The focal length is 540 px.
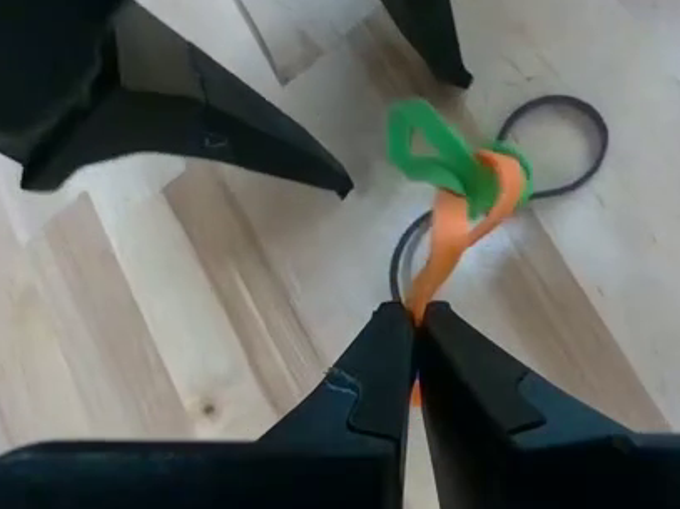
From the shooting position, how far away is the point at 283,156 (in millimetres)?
136

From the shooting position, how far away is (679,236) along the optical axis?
0.121m

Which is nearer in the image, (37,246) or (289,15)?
(289,15)

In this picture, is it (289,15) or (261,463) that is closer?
(261,463)

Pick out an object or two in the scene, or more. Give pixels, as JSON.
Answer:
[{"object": "green band", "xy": [426, 142]}, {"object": "orange band", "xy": [426, 284]}, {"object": "dark band", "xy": [567, 114]}]

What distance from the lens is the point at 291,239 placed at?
0.546ft

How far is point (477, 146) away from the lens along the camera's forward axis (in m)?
0.141

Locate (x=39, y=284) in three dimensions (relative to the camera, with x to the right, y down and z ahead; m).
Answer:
(-0.115, 0.011, 0.216)

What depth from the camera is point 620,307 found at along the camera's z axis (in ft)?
0.419

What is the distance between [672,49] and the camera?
0.120 metres

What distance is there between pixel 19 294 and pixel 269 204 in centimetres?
12.1

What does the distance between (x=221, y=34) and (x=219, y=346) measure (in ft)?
0.330

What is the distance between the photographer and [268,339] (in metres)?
0.172

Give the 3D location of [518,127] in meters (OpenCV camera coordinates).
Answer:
(0.046, -0.033, 0.136)

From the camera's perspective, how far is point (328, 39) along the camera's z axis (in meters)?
0.159

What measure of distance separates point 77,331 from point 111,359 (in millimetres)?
19

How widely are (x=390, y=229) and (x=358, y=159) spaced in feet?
0.073
